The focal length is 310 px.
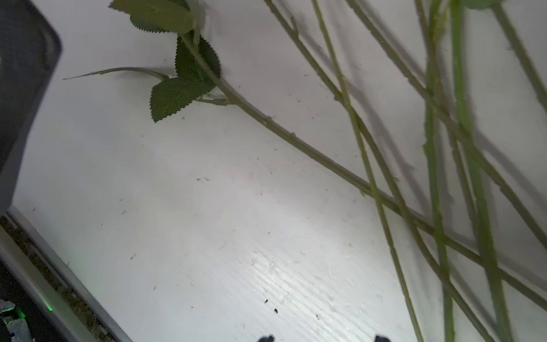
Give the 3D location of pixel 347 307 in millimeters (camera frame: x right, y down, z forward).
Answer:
(45, 76, 180)

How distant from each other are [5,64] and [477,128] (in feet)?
0.63

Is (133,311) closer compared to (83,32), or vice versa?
(133,311)

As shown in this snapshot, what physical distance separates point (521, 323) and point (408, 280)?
5.9cm

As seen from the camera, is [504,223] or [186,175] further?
[186,175]

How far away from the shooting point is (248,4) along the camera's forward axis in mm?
224

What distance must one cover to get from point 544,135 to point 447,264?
0.270 feet

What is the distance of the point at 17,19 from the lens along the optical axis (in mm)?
88

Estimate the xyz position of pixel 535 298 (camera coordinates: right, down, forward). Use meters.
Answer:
(0.124, 0.057, 0.129)

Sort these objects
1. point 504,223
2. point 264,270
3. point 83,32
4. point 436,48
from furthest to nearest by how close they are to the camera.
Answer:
point 83,32 > point 264,270 > point 436,48 > point 504,223

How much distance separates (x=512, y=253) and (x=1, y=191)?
8.47 inches

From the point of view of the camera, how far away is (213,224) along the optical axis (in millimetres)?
221

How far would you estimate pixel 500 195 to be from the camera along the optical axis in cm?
15.1

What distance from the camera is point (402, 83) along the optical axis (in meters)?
0.18

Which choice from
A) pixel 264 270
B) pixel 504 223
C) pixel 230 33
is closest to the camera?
pixel 504 223

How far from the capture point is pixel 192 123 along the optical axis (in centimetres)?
23.4

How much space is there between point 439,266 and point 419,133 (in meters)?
0.07

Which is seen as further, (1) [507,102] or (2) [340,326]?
(2) [340,326]

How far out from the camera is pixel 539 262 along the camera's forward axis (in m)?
0.14

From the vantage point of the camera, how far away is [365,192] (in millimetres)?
180

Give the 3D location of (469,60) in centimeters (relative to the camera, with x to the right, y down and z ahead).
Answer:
(11.2, -5.9, 16.2)

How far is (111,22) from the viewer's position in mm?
273

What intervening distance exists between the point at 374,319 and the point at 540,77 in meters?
0.15
